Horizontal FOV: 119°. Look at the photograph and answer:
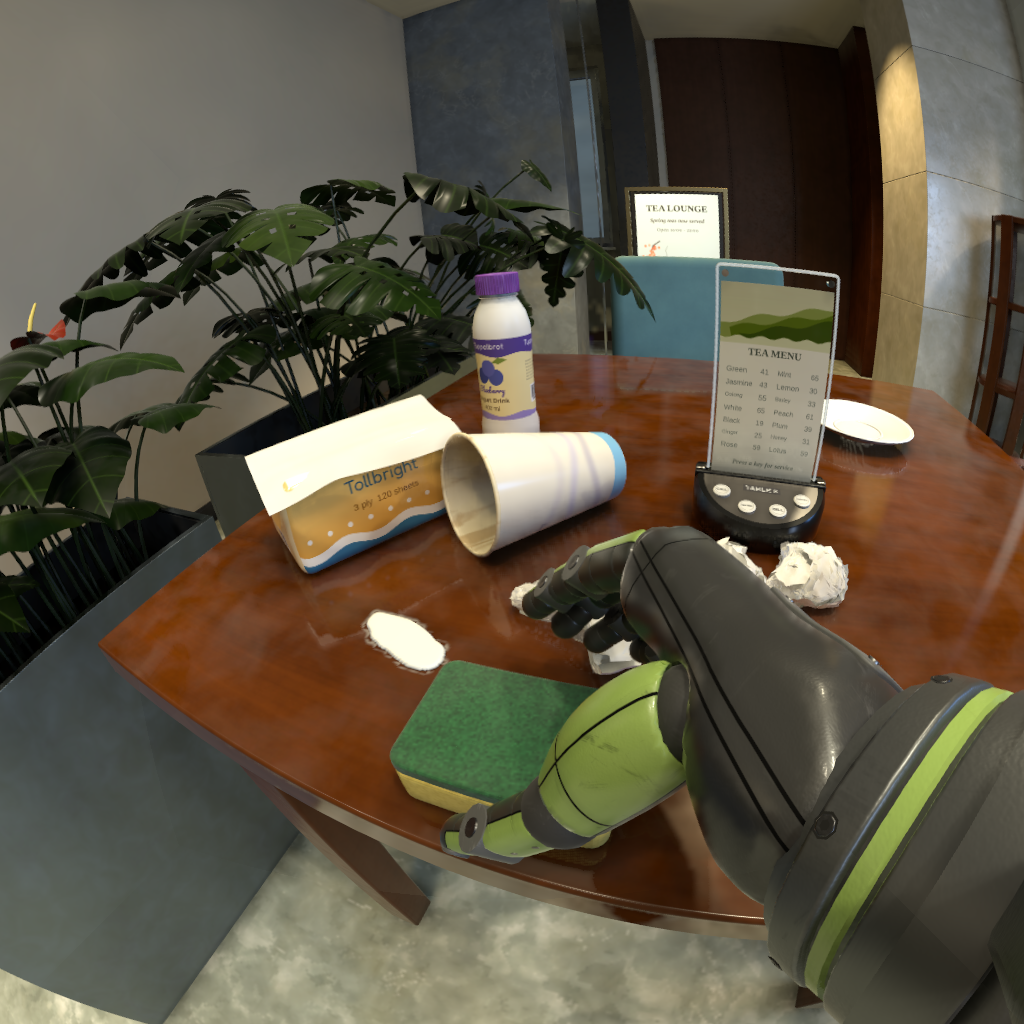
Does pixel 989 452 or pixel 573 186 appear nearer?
pixel 989 452

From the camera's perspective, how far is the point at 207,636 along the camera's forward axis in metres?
0.298

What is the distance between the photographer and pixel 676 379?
0.730 m

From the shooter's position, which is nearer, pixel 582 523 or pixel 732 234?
pixel 582 523

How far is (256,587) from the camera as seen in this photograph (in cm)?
34.7

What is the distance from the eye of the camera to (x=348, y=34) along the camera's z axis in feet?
6.781

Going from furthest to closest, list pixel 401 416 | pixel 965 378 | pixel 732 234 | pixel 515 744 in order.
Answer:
1. pixel 732 234
2. pixel 965 378
3. pixel 401 416
4. pixel 515 744

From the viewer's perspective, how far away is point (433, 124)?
2.919 metres

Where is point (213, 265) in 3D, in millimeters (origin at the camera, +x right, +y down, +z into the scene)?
(-675, -558, 877)

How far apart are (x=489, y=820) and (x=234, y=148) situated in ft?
9.363

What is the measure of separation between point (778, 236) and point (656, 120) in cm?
158.8

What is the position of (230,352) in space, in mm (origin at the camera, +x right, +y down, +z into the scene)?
(-518, -293, 773)

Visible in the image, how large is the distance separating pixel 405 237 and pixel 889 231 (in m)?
3.459

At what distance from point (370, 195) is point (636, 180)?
113.69 inches

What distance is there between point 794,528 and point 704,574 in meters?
0.261

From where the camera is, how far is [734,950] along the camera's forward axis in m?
0.552

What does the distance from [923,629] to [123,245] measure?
2.494m

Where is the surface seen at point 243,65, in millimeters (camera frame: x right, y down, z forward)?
(-1403, -2333, 1539)

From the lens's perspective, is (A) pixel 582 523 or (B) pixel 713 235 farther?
(B) pixel 713 235

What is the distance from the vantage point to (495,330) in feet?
1.483

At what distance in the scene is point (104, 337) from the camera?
55.92 inches

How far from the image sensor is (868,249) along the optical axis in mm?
2937

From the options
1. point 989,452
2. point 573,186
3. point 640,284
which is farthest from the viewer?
point 573,186
